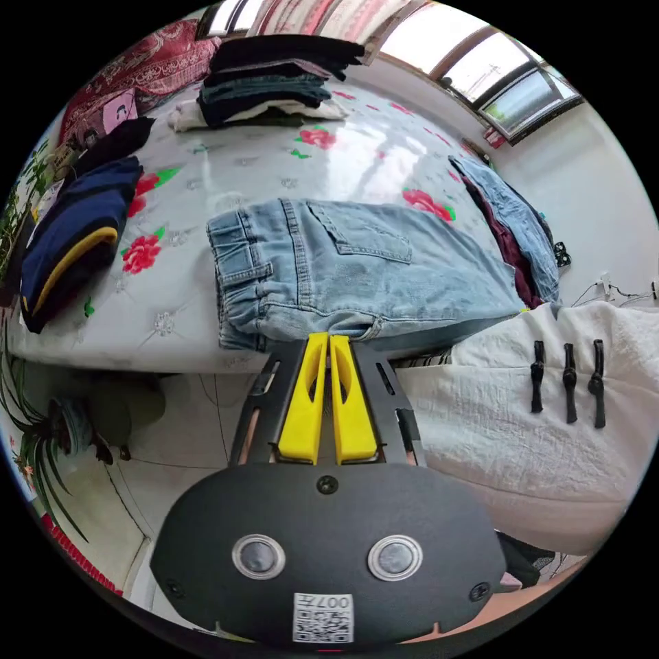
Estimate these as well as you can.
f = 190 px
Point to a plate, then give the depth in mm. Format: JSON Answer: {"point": null, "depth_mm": null}
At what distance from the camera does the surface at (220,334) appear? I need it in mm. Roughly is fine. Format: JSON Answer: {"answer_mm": 215}
